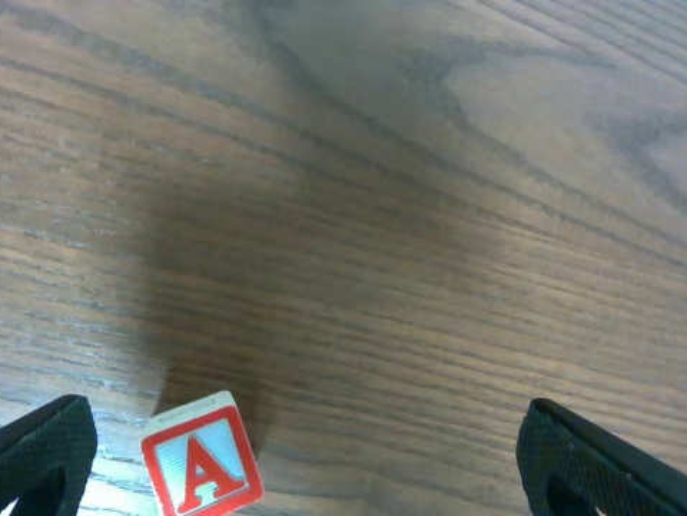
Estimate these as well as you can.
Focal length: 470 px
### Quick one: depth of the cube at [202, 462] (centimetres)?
~13 cm

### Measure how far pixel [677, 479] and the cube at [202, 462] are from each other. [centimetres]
~11 cm

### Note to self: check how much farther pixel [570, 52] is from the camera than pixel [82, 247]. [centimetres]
~8 cm

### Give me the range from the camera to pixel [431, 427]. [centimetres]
~19 cm

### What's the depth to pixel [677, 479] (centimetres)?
~7 cm

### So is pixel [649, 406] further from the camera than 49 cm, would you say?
No

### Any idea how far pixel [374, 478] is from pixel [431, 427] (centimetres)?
~3 cm

